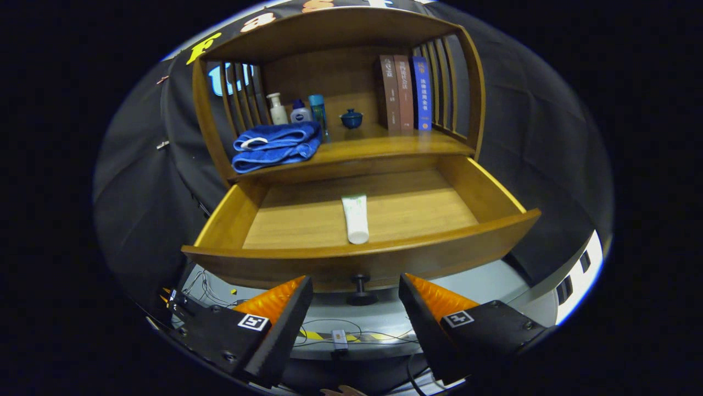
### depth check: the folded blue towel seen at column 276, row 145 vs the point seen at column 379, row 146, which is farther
The point seen at column 379, row 146

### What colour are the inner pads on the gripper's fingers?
The pads are orange.

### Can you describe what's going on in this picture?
A two-fingered gripper is in front of a wooden shelf unit with an open drawer. Several items, including books, bottles and a folded towel, sit on the shelf, and a single tube lies in the drawer. Dark fabric surrounds the unit, with some colourful letters on it near the top.

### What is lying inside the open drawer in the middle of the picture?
A white tube

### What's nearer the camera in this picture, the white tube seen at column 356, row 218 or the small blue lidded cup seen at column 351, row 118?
The white tube

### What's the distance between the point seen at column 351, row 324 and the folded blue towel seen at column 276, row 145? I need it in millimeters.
567 mm

